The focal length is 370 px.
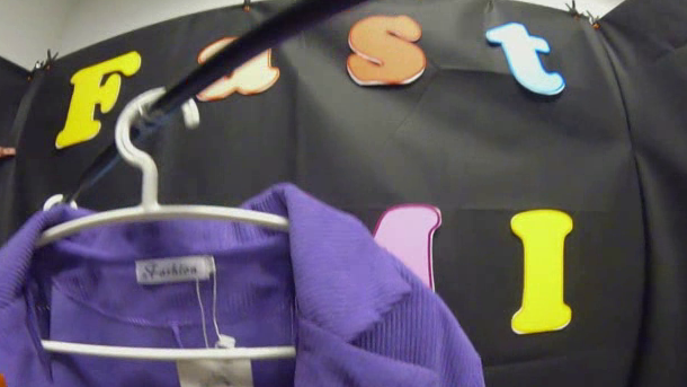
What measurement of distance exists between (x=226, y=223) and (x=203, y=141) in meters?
0.610

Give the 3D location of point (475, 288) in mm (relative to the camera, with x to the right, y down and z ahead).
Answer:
(252, 195, 626)

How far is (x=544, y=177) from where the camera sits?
2.288ft

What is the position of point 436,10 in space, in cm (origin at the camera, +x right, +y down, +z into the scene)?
(25.3, -58.3, 86.4)

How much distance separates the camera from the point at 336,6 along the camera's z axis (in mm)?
126

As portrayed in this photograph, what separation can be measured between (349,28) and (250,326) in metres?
0.862

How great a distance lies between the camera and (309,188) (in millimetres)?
700

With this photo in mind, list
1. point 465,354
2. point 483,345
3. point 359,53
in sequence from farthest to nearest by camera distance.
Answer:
1. point 359,53
2. point 483,345
3. point 465,354

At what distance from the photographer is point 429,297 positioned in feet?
0.556

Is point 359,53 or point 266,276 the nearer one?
point 266,276

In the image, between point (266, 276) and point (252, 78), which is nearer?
point (266, 276)

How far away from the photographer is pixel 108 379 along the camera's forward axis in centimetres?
17.8

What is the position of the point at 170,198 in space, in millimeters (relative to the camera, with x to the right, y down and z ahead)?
(-368, 1, 711)

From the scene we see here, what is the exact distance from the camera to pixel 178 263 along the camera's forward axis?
0.201m

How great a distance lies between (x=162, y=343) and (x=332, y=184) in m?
0.534

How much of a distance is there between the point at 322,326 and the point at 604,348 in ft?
2.589

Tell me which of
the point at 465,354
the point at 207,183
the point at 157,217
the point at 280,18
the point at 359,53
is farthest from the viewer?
the point at 359,53

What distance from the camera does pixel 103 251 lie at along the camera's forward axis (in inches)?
7.78

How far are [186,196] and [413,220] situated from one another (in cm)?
46.6

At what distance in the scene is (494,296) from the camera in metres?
0.621

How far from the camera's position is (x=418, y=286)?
173 millimetres

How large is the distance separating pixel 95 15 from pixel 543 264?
2.180 meters

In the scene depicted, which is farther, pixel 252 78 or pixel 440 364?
pixel 252 78
